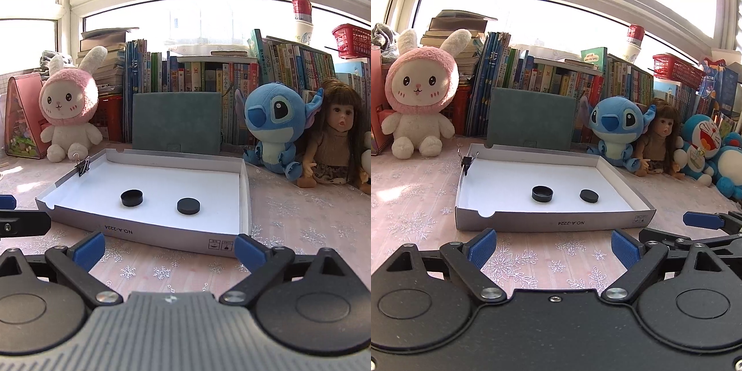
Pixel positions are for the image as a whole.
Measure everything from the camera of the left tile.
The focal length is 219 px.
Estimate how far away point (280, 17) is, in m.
0.51
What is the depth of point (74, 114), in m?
0.47
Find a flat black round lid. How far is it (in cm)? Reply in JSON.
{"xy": [188, 206], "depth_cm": 31.0}
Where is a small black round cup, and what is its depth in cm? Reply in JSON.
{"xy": [131, 197], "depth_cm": 32.5}
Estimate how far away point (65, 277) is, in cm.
6.5
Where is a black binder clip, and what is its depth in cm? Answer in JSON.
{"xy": [83, 168], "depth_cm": 39.2}
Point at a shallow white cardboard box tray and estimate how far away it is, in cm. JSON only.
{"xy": [86, 216], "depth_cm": 25.7}
